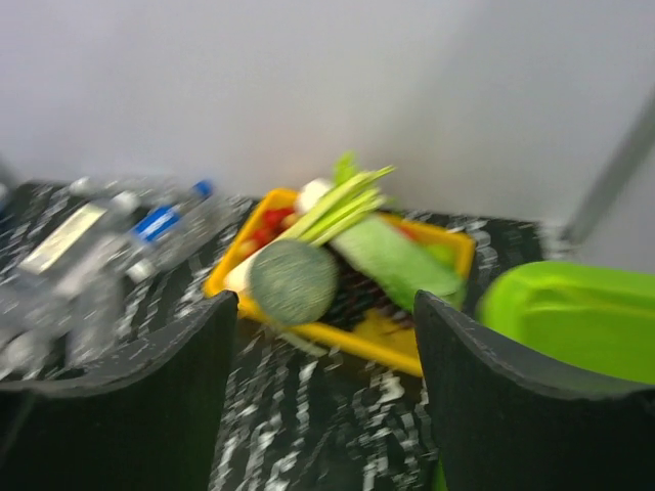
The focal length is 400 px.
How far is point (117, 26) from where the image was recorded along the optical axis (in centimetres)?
57.2

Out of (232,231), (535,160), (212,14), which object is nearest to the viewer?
(212,14)

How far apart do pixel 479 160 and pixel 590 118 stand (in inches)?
6.37

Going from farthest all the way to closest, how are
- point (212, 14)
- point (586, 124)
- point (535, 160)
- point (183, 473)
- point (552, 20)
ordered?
point (535, 160)
point (586, 124)
point (212, 14)
point (552, 20)
point (183, 473)

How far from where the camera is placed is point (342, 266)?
2.087 ft

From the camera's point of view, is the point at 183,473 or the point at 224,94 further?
the point at 224,94

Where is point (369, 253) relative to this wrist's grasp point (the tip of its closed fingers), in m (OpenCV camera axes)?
(0.056, -0.015, 0.424)

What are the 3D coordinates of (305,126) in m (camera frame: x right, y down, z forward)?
(-0.043, -0.205, 0.663)

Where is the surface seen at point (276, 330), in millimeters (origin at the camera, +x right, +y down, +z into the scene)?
(-88, 130, 642)

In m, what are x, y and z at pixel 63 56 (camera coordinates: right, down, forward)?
(-0.423, -0.305, 0.626)

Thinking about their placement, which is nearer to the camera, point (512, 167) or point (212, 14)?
point (212, 14)

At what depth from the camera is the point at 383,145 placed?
669 millimetres

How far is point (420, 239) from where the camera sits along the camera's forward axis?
2.217 feet

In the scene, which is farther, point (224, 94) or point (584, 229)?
point (584, 229)

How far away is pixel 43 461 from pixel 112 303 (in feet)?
2.239

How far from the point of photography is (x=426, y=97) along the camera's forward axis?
0.589m

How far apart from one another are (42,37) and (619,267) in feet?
3.110

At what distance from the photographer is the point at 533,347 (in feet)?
0.917

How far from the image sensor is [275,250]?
52.0 centimetres

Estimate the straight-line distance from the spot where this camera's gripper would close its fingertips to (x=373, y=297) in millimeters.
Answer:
487

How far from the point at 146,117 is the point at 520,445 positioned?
77.4 cm

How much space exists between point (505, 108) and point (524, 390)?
61.0cm

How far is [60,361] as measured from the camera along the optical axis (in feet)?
2.049

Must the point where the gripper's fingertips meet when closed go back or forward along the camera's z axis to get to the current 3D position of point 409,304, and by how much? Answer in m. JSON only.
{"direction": "forward", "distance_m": 0.409}

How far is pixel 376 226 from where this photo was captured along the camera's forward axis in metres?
0.580

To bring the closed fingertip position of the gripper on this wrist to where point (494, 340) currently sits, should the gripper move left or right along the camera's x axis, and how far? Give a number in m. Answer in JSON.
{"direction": "right", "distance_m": 0.041}

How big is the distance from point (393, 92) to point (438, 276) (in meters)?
0.279
